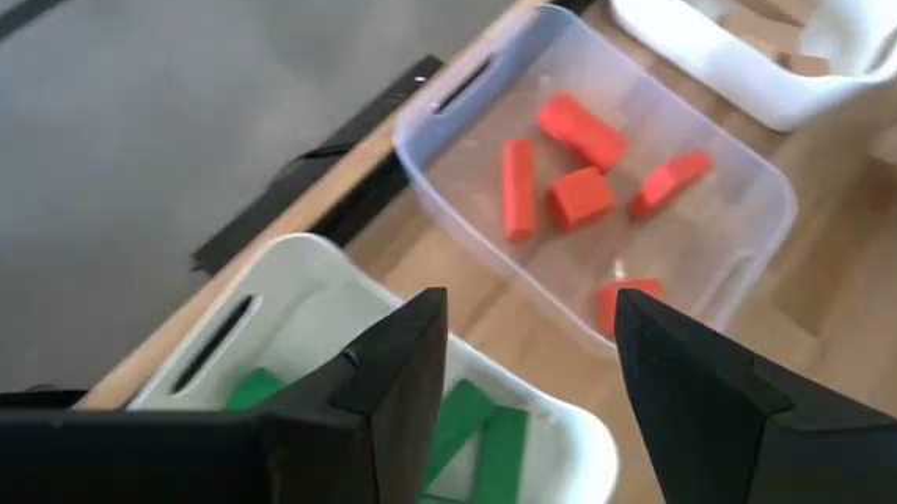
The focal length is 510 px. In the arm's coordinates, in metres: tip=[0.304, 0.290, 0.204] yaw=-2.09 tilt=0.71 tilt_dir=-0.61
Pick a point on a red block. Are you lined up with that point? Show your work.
Red block: pixel (578, 198)
Spot straight below the gripper: (488, 378)
Offset right in the picture ≈ 0.056 m
Offset up in the picture ≈ 0.108 m
Picture right, in the arm's axes = (cos(yaw), sin(yaw)) = (cos(-2.09), sin(-2.09)) = (-0.496, -0.868)
Picture up, in the arm's axes = (-sin(yaw), cos(yaw)) = (0.868, -0.496)
Move = offset right × picture right + offset up × picture up = 0.056 × (-0.496, -0.868) + 0.108 × (0.868, -0.496) = (0.066, -0.102) m
New position = tip + move = (0.304, 0.290) + (0.066, -0.102) = (0.370, 0.188) m
Distance to move = √(0.066² + (-0.102)²) = 0.121 m
Lined up (within 0.02 m)? 0.121 ≥ 0.02, so no
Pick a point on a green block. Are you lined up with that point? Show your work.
Green block: pixel (506, 427)
Spot straight below the gripper: (488, 378)
Offset right in the picture ≈ 0.010 m
Offset up in the picture ≈ -0.026 m
Picture right, in the arm's axes = (cos(yaw), sin(yaw)) = (cos(-2.09), sin(-2.09)) = (-0.496, -0.868)
Picture up, in the arm's axes = (-sin(yaw), cos(yaw)) = (0.868, -0.496)
Move = offset right × picture right + offset up × picture up = 0.010 × (-0.496, -0.868) + (-0.026) × (0.868, -0.496) = (-0.028, 0.004) m
New position = tip + move = (0.304, 0.290) + (-0.028, 0.004) = (0.276, 0.294) m
Distance to move = √((-0.028)² + 0.004²) = 0.028 m
Lined up (within 0.02 m)? 0.028 ≥ 0.02, so no
